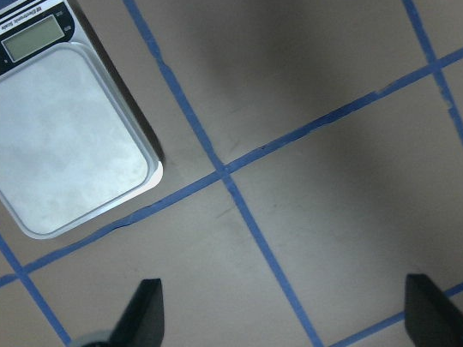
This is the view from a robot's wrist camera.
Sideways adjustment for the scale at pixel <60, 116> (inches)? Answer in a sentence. Measured left/right from the fingertips, the scale at pixel <60, 116> sits 7.2 inches left.
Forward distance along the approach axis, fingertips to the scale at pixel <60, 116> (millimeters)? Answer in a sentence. In the pointing direction, the distance still to close between the jaws and the scale at pixel <60, 116> is 201 millimeters.
